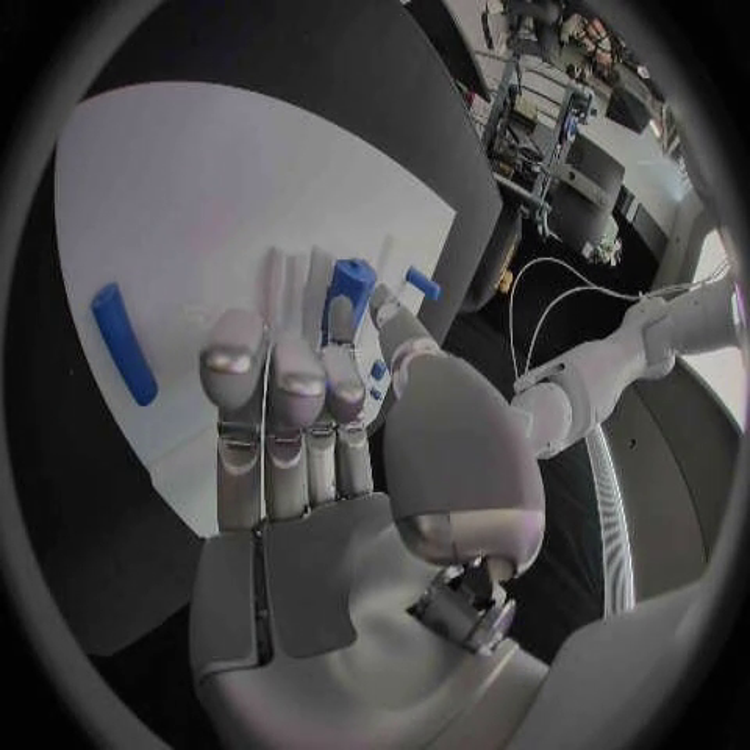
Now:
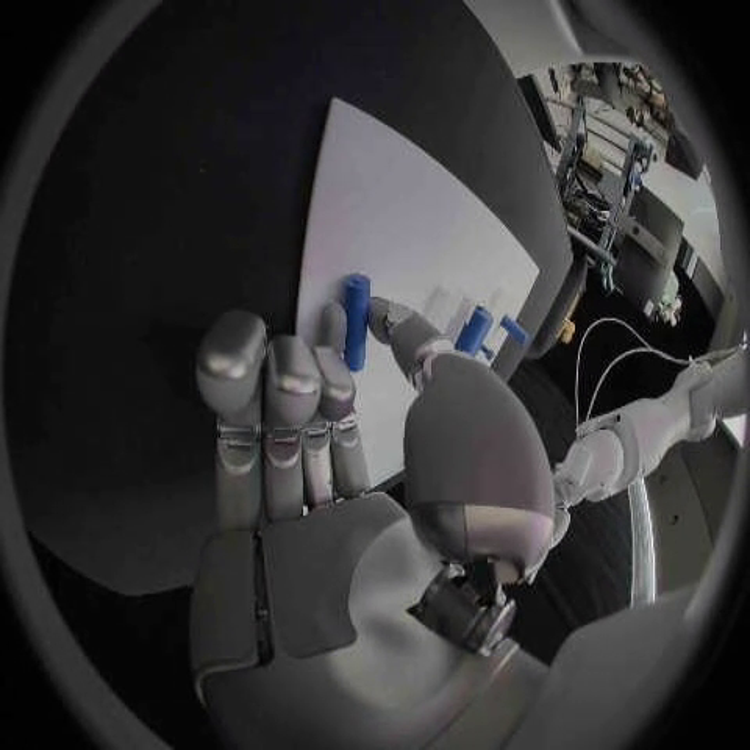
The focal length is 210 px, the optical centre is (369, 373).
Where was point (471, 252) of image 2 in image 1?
[320, 192]
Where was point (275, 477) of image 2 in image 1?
moved
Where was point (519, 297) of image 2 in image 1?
[430, 246]
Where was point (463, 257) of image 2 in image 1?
[307, 201]
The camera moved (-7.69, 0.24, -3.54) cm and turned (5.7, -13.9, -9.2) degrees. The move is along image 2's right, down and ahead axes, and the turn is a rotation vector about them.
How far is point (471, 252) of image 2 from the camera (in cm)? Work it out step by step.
Same point in image 1: (320, 192)
Lens distortion: too large to triangulate
Depth by eye ≈ 16.0 cm
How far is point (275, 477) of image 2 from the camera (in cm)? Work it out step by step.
Same point in image 1: it moved, so can't triangulate
Depth by eye ≈ 8.2 cm
